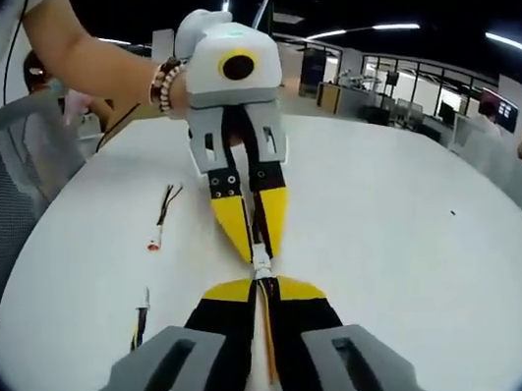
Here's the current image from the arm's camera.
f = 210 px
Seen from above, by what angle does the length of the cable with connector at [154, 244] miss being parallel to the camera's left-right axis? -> 81°
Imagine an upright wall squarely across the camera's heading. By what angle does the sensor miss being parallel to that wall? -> 34°
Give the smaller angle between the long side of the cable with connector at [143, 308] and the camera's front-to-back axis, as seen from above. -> 3°
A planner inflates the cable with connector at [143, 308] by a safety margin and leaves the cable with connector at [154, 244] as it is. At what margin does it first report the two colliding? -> 3.9 centimetres
